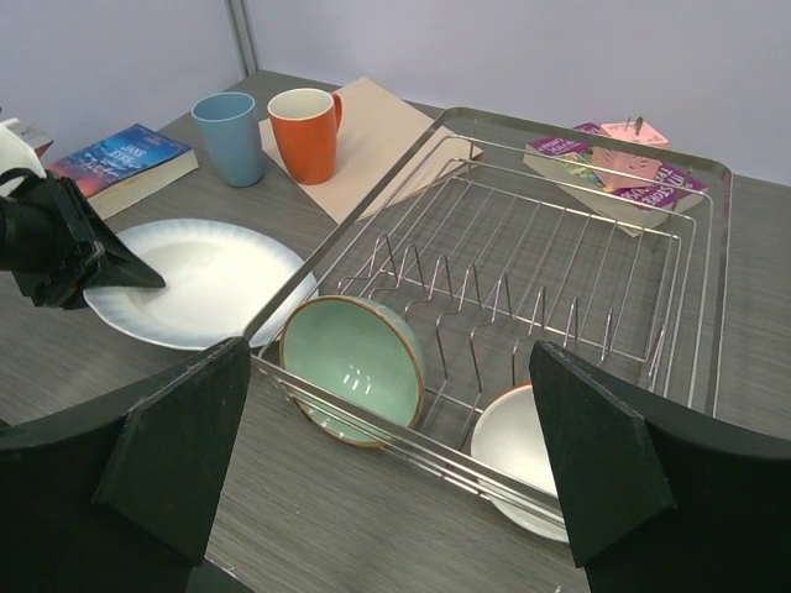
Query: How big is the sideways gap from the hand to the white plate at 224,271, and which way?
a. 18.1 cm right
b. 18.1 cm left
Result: b
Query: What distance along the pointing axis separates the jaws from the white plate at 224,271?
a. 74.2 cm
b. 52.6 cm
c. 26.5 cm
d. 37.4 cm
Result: c
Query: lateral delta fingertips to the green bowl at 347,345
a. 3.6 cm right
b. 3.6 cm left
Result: b
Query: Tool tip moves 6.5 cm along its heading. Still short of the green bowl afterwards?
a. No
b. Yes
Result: b
